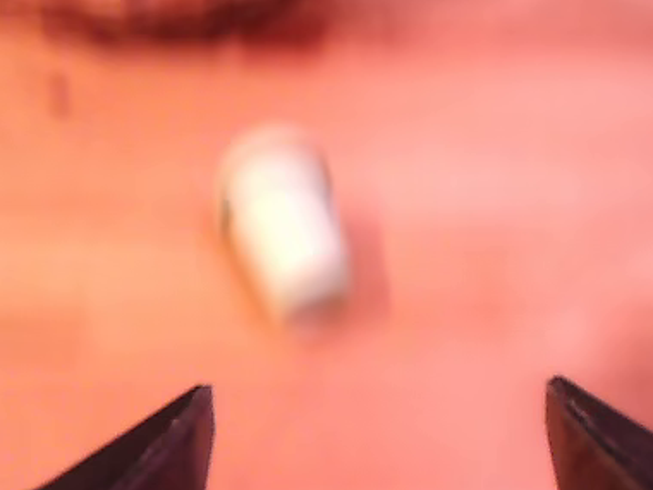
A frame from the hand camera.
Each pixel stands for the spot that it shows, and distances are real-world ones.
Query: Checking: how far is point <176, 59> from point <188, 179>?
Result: 7.0 centimeters
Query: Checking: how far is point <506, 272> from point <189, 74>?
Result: 14.7 centimeters
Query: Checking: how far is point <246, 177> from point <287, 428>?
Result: 7.2 centimeters
